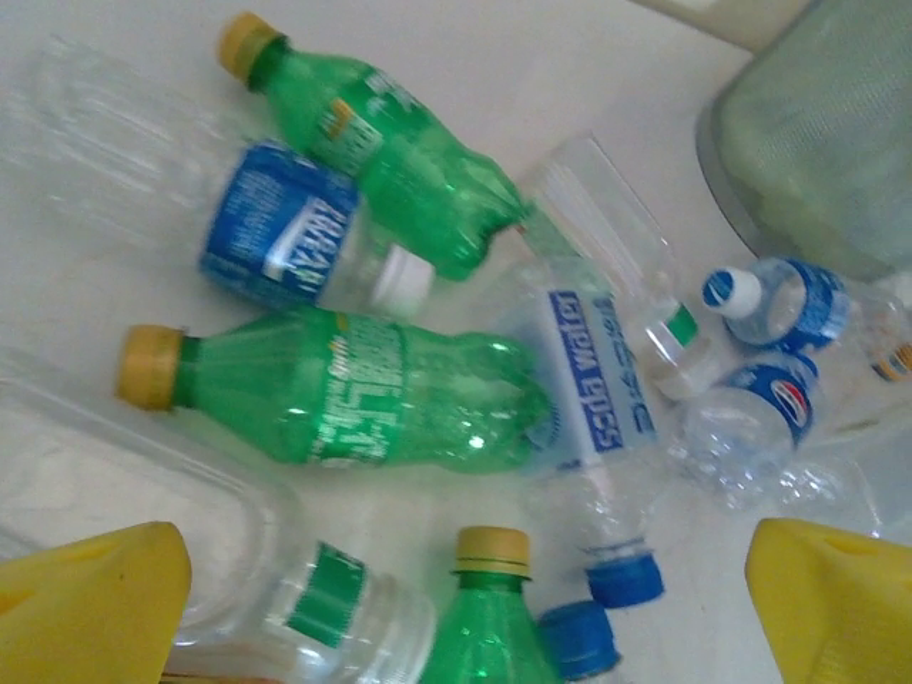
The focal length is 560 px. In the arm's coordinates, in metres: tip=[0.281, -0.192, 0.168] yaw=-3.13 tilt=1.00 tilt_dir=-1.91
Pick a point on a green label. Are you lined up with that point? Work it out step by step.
Green label: pixel (322, 606)
Spot straight below the gripper: (312, 583)
Error right in the picture ≈ 0.004 m
Error up in the picture ≈ -0.006 m
Picture right, in the arm's axes = (cos(yaw), sin(yaw)) = (cos(-3.13), sin(-3.13)) = (-1.000, -0.012)
Picture up, in the arm's axes = (-sin(yaw), cos(yaw)) = (0.012, -1.000)
Move = error right × picture right + error up × picture up = 0.004 × (-1.000, -0.012) + (-0.006) × (0.012, -1.000) = (-0.004, 0.006) m
Goal = tip + move = (0.281, -0.192) + (-0.004, 0.006) = (0.277, -0.186) m
Length of the move = √((-0.004)² + 0.006²) = 0.007 m
Lined up (within 0.02 m)? 0.007 < 0.02, so yes
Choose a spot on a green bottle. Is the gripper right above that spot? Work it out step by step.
Green bottle: pixel (492, 620)
Spot straight below the gripper: (312, 583)
Error right in the picture ≈ 0.070 m
Error up in the picture ≈ -0.011 m
Picture right, in the arm's axes = (cos(yaw), sin(yaw)) = (cos(-3.13), sin(-3.13)) = (-1.000, -0.012)
Picture up, in the arm's axes = (-sin(yaw), cos(yaw)) = (0.012, -1.000)
Move = error right × picture right + error up × picture up = 0.070 × (-1.000, -0.012) + (-0.011) × (0.012, -1.000) = (-0.070, 0.010) m
Goal = tip + move = (0.281, -0.192) + (-0.070, 0.010) = (0.211, -0.182) m
Length of the move = √((-0.070)² + 0.010²) = 0.071 m
Lined up (within 0.02 m)? 0.071 ≥ 0.02, so no
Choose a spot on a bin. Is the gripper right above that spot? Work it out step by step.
Bin: pixel (827, 128)
Spot straight below the gripper: (312, 583)
Error right in the picture ≈ 0.309 m
Error up in the picture ≈ 0.288 m
Picture right, in the arm's axes = (cos(yaw), sin(yaw)) = (cos(-3.13), sin(-3.13)) = (-1.000, -0.012)
Picture up, in the arm's axes = (-sin(yaw), cos(yaw)) = (0.012, -1.000)
Move = error right × picture right + error up × picture up = 0.309 × (-1.000, -0.012) + 0.288 × (0.012, -1.000) = (-0.306, -0.292) m
Goal = tip + move = (0.281, -0.192) + (-0.306, -0.292) = (-0.025, -0.484) m
Length of the move = √((-0.306)² + (-0.292)²) = 0.423 m
Lined up (within 0.02 m)? 0.423 ≥ 0.02, so no
